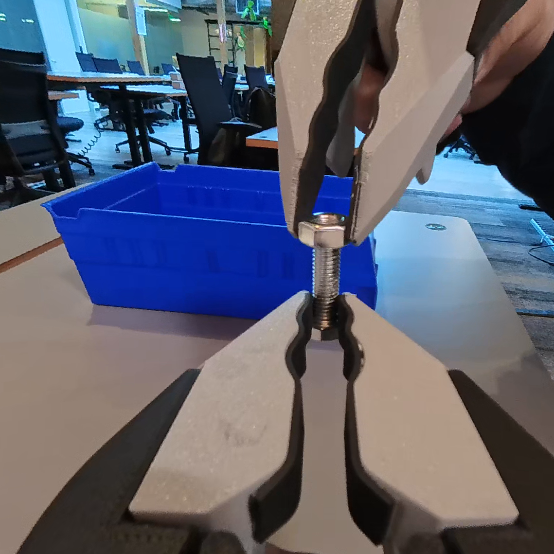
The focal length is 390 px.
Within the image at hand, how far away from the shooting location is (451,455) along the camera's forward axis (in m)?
0.066

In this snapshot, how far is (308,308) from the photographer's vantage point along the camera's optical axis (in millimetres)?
124

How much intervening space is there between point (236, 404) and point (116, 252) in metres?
0.329

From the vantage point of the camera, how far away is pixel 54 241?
1.933 feet

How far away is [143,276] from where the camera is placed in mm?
390

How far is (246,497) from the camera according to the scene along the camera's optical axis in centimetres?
6.3

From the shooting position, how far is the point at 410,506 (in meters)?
0.058

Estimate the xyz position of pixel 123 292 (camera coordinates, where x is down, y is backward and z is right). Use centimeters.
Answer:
(2.1, -40.6, -14.6)

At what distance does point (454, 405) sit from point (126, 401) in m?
0.269

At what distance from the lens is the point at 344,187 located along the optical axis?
1.693 feet

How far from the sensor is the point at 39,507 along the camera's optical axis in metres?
0.217

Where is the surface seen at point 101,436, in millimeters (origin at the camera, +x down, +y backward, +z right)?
(108, -262, -114)

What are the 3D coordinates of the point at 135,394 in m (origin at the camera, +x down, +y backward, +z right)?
(0.092, -0.299, -0.104)

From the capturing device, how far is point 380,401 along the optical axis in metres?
0.081
